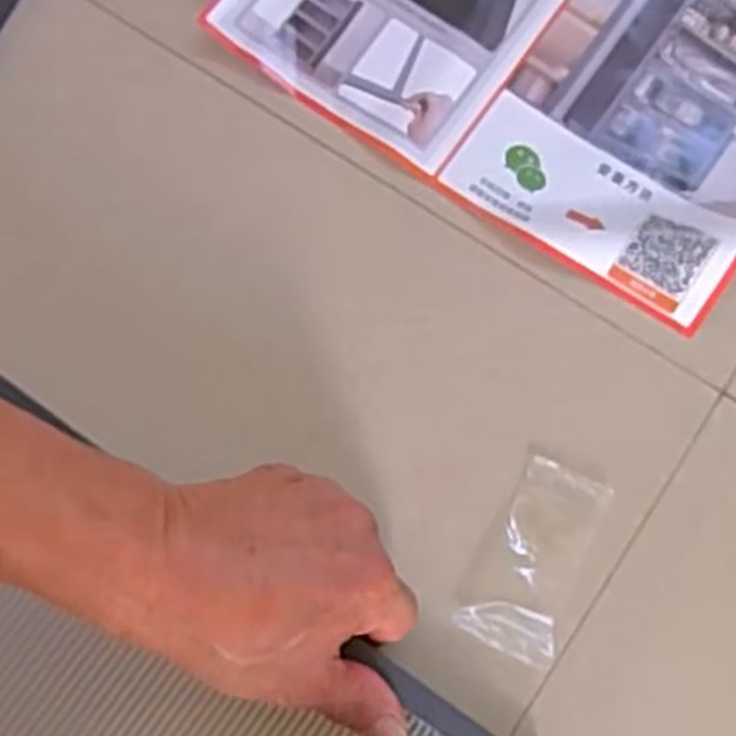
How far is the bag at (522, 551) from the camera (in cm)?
45.4
